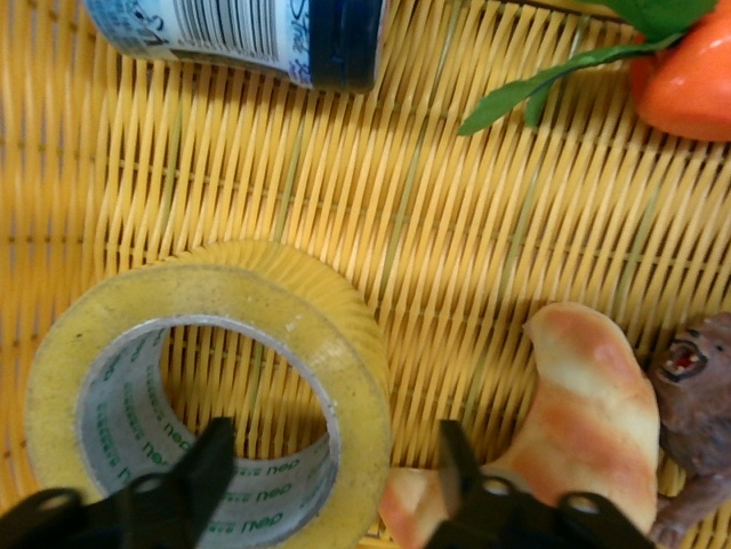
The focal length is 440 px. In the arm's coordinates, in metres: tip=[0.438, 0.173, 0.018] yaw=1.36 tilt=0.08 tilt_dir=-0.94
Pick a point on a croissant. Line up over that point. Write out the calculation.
Croissant: at (587, 400)
Spot straight below the gripper: (339, 437)
Offset right in the picture ≈ 0.086 m
Offset up in the picture ≈ 0.018 m
Picture right, in the arm's axes = (cos(yaw), sin(yaw)) = (cos(1.36), sin(1.36)) = (0.209, 0.978)
Picture up, in the arm's axes = (-sin(yaw), cos(yaw)) = (-0.978, 0.209)
Move = offset right × picture right + offset up × picture up = 0.086 × (0.209, 0.978) + 0.018 × (-0.978, 0.209) = (0.000, 0.088) m
New position = tip + move = (0.438, 0.173) + (0.000, 0.088) = (0.438, 0.261) m
Length of the move = √(0.000² + 0.088²) = 0.088 m
Lined up to begin with (within 0.02 m)? 0.088 ≥ 0.02, so no
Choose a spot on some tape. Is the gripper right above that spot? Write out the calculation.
Tape: at (343, 366)
Spot straight below the gripper: (339, 437)
Offset right in the picture ≈ 0.006 m
Offset up in the picture ≈ 0.040 m
Picture right, in the arm's axes = (cos(yaw), sin(yaw)) = (cos(1.36), sin(1.36)) = (0.209, 0.978)
Picture up, in the arm's axes = (-sin(yaw), cos(yaw)) = (-0.978, 0.209)
Move = offset right × picture right + offset up × picture up = 0.006 × (0.209, 0.978) + 0.040 × (-0.978, 0.209) = (-0.038, 0.014) m
New position = tip + move = (0.438, 0.173) + (-0.038, 0.014) = (0.400, 0.187) m
Length of the move = √((-0.038)² + 0.014²) = 0.040 m
Lined up (within 0.02 m)? 0.040 ≥ 0.02, so no
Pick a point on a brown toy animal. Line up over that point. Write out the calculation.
Brown toy animal: at (703, 388)
Spot straight below the gripper: (339, 437)
Offset right in the picture ≈ 0.123 m
Offset up in the picture ≈ 0.024 m
Picture right, in the arm's axes = (cos(yaw), sin(yaw)) = (cos(1.36), sin(1.36)) = (0.209, 0.978)
Picture up, in the arm's axes = (-sin(yaw), cos(yaw)) = (-0.978, 0.209)
Move = offset right × picture right + offset up × picture up = 0.123 × (0.209, 0.978) + 0.024 × (-0.978, 0.209) = (0.002, 0.125) m
New position = tip + move = (0.438, 0.173) + (0.002, 0.125) = (0.440, 0.298) m
Length of the move = √(0.002² + 0.125²) = 0.125 m
Lined up to begin with (within 0.02 m)? 0.125 ≥ 0.02, so no
